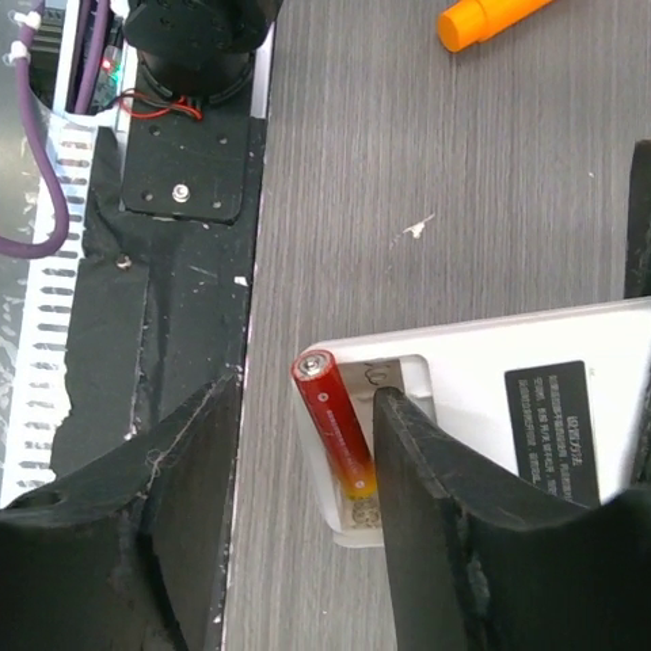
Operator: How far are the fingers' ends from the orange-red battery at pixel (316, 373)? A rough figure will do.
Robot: around 2 centimetres
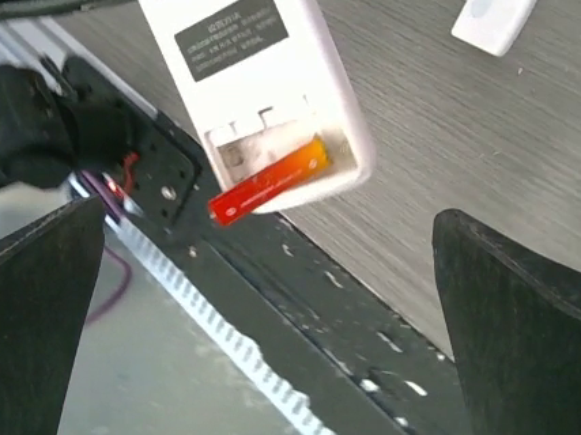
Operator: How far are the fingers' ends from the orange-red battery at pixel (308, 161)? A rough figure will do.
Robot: around 4 centimetres
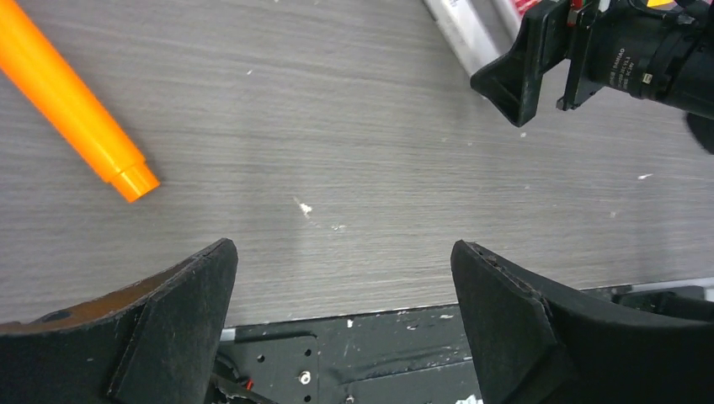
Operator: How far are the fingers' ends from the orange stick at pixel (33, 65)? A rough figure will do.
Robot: around 25 centimetres
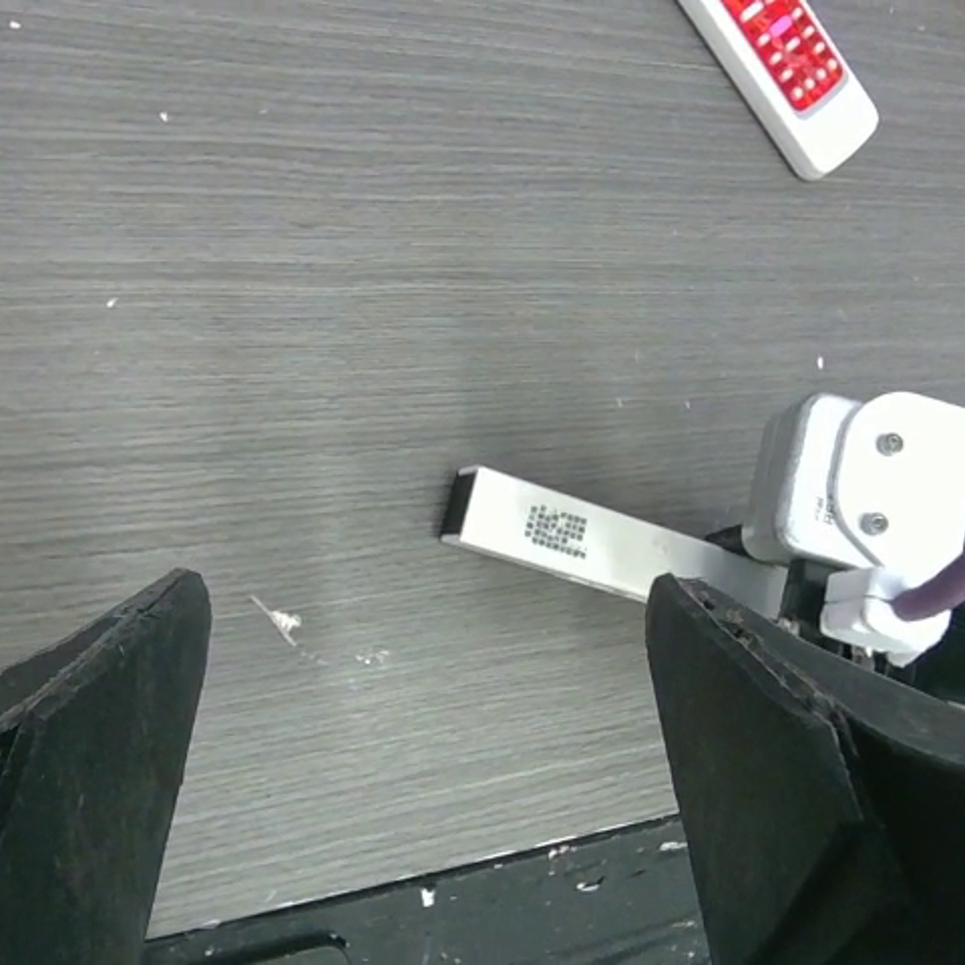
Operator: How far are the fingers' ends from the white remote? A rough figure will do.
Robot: around 37 centimetres
